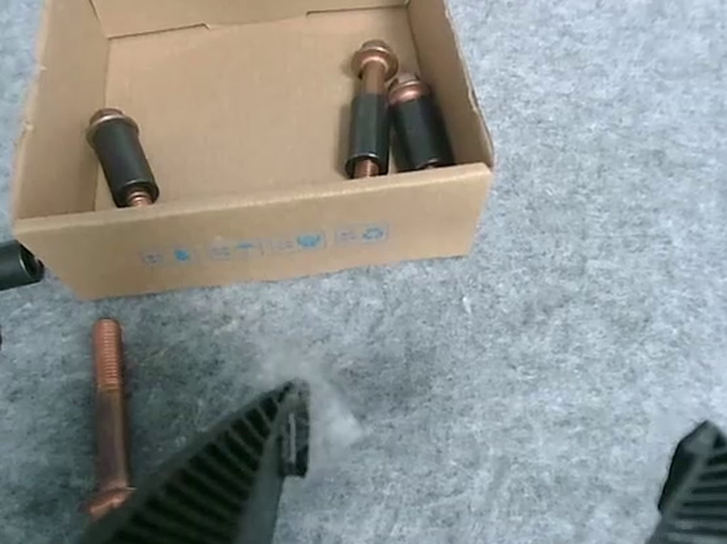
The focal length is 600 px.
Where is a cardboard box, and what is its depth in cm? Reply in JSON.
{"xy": [225, 61], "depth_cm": 28.6}
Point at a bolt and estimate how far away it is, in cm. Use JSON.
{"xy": [114, 487], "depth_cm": 19.0}
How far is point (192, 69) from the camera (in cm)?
28.5
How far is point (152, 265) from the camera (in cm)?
21.1
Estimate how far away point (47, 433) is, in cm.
20.6
